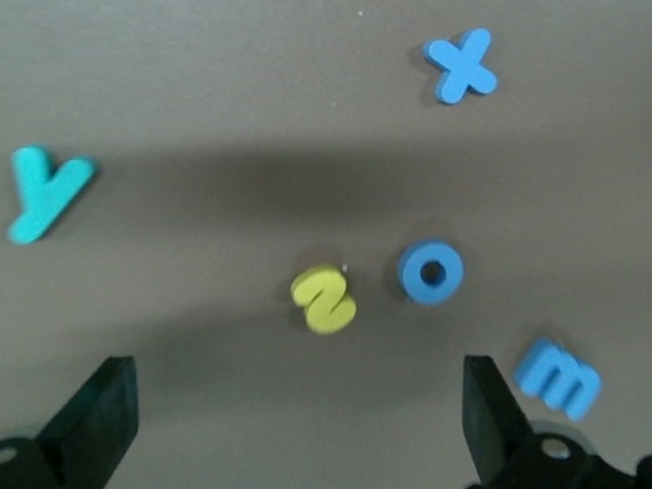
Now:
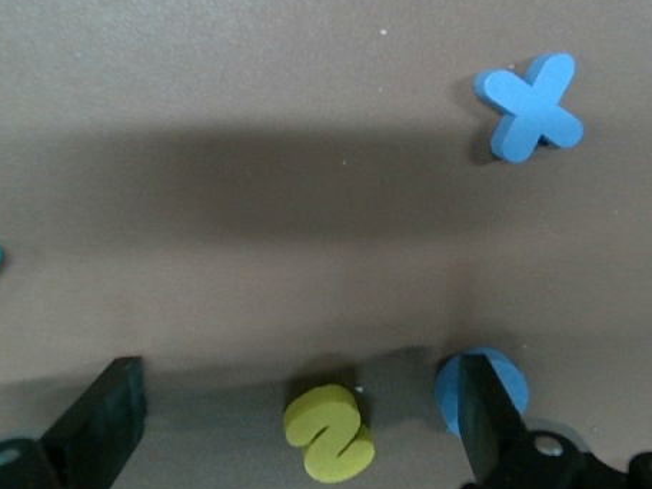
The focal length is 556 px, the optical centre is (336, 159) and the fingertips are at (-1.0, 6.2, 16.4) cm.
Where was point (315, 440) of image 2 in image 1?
[314, 300]
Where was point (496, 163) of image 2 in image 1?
[439, 105]
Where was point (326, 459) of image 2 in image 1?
[322, 315]
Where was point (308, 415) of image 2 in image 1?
[309, 281]
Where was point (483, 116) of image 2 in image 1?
[430, 72]
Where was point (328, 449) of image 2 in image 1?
[323, 307]
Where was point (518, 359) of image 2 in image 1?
[456, 245]
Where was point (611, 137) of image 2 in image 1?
[517, 88]
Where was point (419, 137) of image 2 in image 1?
[386, 87]
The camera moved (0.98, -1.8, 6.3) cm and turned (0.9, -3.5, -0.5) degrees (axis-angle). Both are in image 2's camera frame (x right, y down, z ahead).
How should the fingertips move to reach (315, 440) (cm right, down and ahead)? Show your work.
Match in image 1: (314, 300)
Lens distortion: small
With the camera's turn undone = (314, 300) rotated by (-0.9, 3.5, 0.5) degrees = (347, 309)
Shift in y = 309 - 440 = -131 px
Pixels from centre = 309 - 159 = 150 px
Depth = (focal length * move down - pixels from centre * move ahead) / shift = (556 * (-1.8) - 150 * 6.3) / (-131) = (-1000.8 - 945) / (-131) = -1945.8 / (-131) = 14.9 cm
Right of the camera = (x - centre x) * depth / focal length = (315 - 336) * 14.9 / 556 = -0.6 cm
Down from the camera = (y - centre y) * depth / focal length = (440 - 159) * 14.9 / 556 = 7.5 cm
From the fingertips = (right, down, depth) - fingertips = (-0.6, 7.5, 14.9) - (-1.0, 6.2, 16.4) = (0.4, 1.3, -1.5) cm
Between the fingers? maybe
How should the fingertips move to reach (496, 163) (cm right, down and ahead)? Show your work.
Match in image 1: (439, 105)
Lens distortion: small
With the camera's turn undone = (439, 105) rotated by (-0.9, 3.5, 0.5) degrees = (475, 114)
Shift in y = 114 - 163 = -49 px
Pixels from centre = 114 - 159 = -45 px
Depth = (focal length * move down - pixels from centre * move ahead) / shift = (556 * (-1.8) - (-45) * 6.3) / (-49) = (-1000.8 - (-283.5)) / (-49) = -717.3 / (-49) = 14.6 cm
Right of the camera = (x - centre x) * depth / focal length = (496 - 336) * 14.6 / 556 = 4.2 cm
Down from the camera = (y - centre y) * depth / focal length = (163 - 159) * 14.6 / 556 = 0.1 cm
From the fingertips = (right, down, depth) - fingertips = (4.2, 0.1, 14.6) - (-1.0, 6.2, 16.4) = (5.2, -6.1, -1.8) cm
Between the fingers? no
